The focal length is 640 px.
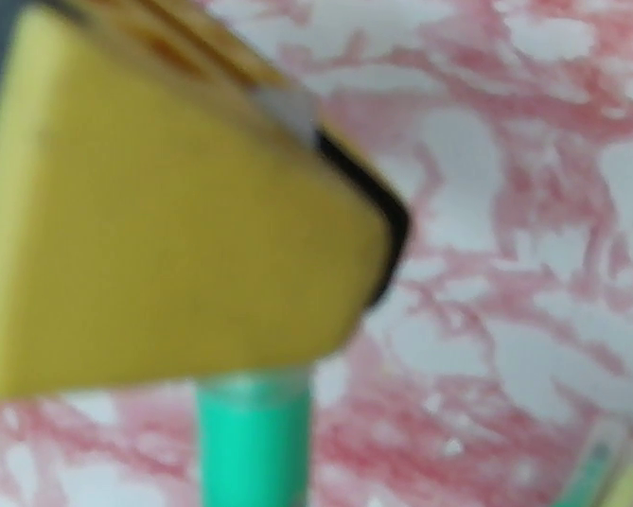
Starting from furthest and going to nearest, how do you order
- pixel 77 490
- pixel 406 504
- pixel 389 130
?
pixel 389 130, pixel 77 490, pixel 406 504

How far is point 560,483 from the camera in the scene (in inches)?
8.23

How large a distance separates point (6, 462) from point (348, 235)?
0.927ft

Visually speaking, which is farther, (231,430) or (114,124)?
(231,430)

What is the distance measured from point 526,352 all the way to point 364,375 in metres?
0.066

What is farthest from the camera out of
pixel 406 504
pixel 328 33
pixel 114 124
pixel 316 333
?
pixel 328 33

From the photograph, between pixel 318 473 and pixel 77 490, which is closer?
pixel 318 473

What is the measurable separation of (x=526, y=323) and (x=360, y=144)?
0.389 ft

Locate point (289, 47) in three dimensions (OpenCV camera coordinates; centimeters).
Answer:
(-1.3, -11.8, 34.9)

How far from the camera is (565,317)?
0.238 m

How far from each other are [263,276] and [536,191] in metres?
0.236

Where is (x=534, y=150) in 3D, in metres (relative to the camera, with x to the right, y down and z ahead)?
(0.101, -0.048, 0.277)

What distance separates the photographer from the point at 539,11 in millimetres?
316

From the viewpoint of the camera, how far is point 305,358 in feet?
0.211

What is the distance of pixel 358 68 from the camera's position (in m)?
0.327

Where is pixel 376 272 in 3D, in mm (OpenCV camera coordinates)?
(6, 2, 67)

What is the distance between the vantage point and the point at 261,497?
0.253ft

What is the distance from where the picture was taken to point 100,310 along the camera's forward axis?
48mm

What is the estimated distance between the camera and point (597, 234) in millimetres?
250

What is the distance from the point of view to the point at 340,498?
22.8 cm

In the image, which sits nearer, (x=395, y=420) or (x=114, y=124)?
(x=114, y=124)

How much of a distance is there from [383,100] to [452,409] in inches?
6.19
